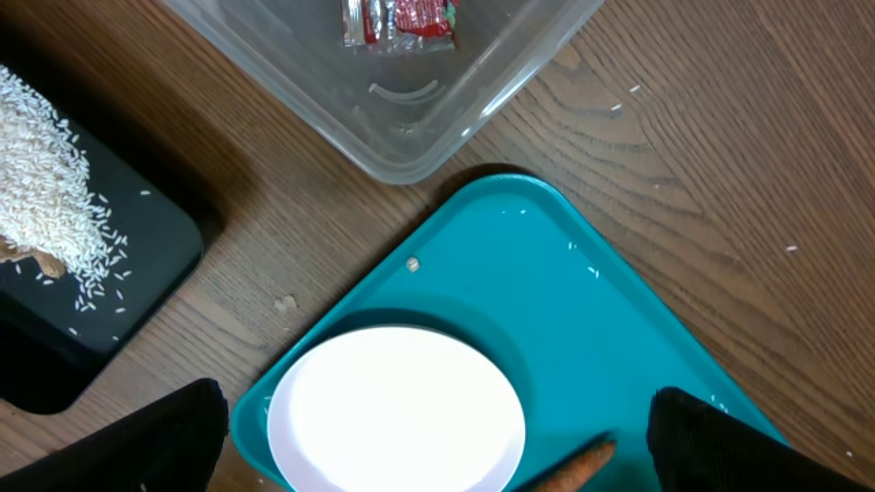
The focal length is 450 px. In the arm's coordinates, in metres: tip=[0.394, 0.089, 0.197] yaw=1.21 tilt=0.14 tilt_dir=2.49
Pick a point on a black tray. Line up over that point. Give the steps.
Black tray: at (52, 360)
Spot straight below the gripper: (424, 201)
Gap right in the image ≈ -0.263 m
Gap up in the image ≈ -0.112 m
Image right, in the arm's axes = (cos(yaw), sin(yaw)) = (cos(1.21), sin(1.21)) = (0.353, 0.936)
Image up, in the arm's axes = (-sin(yaw), cos(yaw)) = (-0.936, 0.353)
Move = gap right · image right + gap up · image up = -0.263 · (0.353, 0.936) + (-0.112) · (-0.936, 0.353) = (0.012, -0.286) m
Goal = tip + move = (0.394, 0.089) + (0.012, -0.286) = (0.406, -0.197) m
Length of the move = √(0.012² + (-0.286)²) = 0.286 m
Lined up already (within 0.02 m)? 0.286 ≥ 0.02, so no
